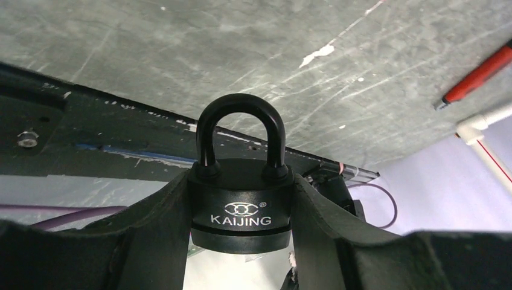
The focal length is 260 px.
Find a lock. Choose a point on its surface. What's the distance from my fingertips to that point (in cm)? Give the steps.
Where the fingertips would meet: pixel (244, 177), depth ~ 14.9 cm
Lock: pixel (240, 188), depth ~ 12.3 cm
Forward = object depth - fingertip depth = 12.3 - 14.9 = -2.6 cm
Right of the fingertips ~ -0.1 cm
Down from the fingertips ~ 0.2 cm
Total distance = sqrt(forward**2 + right**2 + down**2) = sqrt((-2.6)**2 + (-0.1)**2 + 0.2**2) = 2.6 cm
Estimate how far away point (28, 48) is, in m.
0.147
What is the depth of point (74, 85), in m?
0.180
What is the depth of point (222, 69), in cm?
20.7
